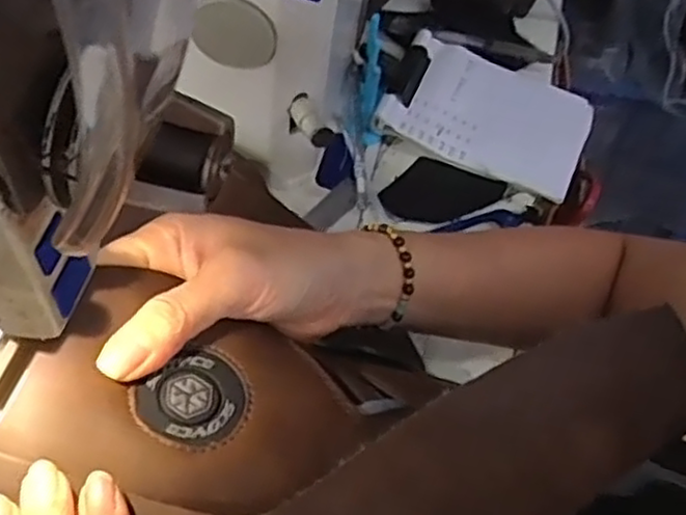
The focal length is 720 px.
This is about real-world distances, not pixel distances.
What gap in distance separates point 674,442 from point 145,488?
22.1 cm

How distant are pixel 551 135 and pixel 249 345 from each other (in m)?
0.33

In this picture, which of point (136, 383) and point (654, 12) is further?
point (654, 12)

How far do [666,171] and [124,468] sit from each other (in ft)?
2.37

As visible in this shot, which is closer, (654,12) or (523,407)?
(523,407)

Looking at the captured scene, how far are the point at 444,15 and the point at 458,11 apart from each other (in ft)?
0.04

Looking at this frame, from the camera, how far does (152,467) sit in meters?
0.23

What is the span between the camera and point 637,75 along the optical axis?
0.78m

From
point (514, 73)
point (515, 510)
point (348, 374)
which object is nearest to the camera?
point (515, 510)

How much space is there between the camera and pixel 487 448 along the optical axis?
0.848 feet

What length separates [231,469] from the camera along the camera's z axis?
0.24 m

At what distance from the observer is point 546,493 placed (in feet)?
0.89

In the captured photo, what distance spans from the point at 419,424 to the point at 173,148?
6.16 inches

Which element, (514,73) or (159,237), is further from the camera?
(514,73)

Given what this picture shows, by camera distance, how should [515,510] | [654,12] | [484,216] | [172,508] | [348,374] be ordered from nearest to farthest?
1. [172,508]
2. [515,510]
3. [348,374]
4. [484,216]
5. [654,12]

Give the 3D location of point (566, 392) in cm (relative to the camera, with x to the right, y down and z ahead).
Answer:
(8.4, 5.1, 27.6)

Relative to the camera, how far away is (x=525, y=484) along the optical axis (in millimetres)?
266

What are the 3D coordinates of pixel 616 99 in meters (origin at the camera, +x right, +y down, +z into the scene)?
(0.286, -0.165, 0.763)

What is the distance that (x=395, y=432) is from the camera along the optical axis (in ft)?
0.81

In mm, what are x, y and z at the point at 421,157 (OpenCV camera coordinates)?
(56, -71, 514)

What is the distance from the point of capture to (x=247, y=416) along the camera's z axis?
25.0 cm

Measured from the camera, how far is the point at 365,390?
28.6 centimetres

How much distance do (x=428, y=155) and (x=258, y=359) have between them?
0.29 metres
